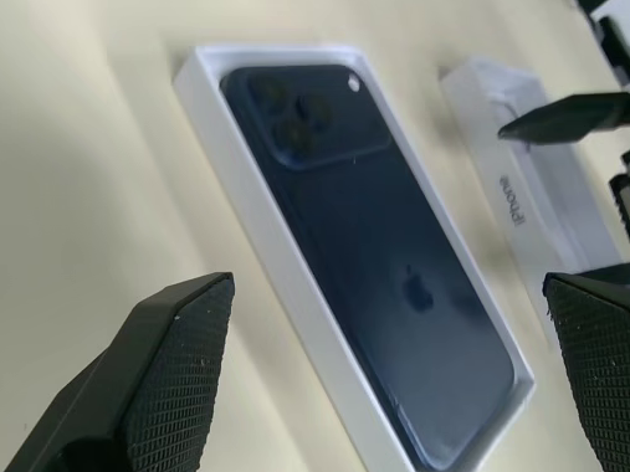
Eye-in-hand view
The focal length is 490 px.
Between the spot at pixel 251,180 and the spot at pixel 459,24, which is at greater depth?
the spot at pixel 459,24
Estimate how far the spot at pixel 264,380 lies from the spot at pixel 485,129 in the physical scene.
about 21.2 centimetres
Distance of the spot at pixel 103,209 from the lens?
about 14.6 centimetres
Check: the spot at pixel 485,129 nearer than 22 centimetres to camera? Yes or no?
no
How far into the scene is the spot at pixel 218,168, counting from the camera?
about 17.2 centimetres
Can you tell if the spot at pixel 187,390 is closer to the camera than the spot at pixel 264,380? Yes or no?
yes
